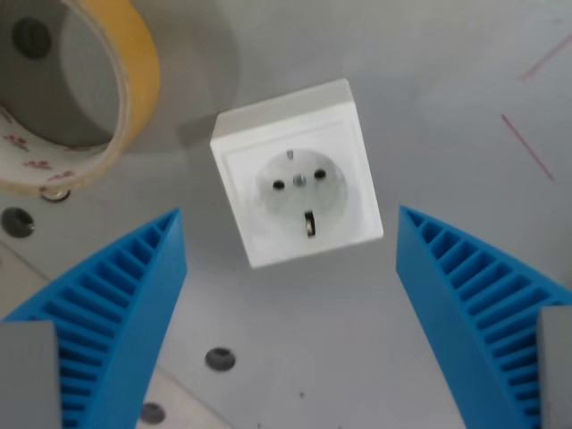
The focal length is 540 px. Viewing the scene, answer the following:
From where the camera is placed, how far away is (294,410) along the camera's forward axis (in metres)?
0.339

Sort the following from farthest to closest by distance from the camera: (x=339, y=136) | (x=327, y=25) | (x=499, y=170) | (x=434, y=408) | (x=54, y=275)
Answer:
(x=434, y=408)
(x=54, y=275)
(x=499, y=170)
(x=327, y=25)
(x=339, y=136)

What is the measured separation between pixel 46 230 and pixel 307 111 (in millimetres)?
161

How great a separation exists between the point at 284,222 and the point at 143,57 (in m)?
0.093

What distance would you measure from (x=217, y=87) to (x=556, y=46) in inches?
6.19

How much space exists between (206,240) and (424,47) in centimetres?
14.6

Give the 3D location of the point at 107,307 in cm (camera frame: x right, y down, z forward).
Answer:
(-3.7, 1.8, 11.0)

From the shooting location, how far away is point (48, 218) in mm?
287

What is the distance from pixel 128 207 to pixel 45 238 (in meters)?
0.050

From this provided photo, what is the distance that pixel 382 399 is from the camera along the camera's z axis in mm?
335

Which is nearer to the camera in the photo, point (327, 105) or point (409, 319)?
point (327, 105)

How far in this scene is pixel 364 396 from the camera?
33.4cm

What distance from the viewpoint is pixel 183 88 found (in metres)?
0.258

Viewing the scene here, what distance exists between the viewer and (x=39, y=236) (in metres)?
0.292

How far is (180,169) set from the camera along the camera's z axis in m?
0.275

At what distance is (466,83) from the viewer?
0.256 metres

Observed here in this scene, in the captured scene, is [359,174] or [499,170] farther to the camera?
[499,170]

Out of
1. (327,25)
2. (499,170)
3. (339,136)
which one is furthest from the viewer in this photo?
(499,170)

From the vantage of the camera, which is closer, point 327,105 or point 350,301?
point 327,105

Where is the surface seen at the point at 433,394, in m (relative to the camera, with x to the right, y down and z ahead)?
(0.088, 0.106, 0.332)

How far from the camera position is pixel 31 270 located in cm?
29.8

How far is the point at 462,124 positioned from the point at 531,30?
0.164 ft

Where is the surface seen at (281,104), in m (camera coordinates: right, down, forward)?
(-0.003, -0.053, 0.246)
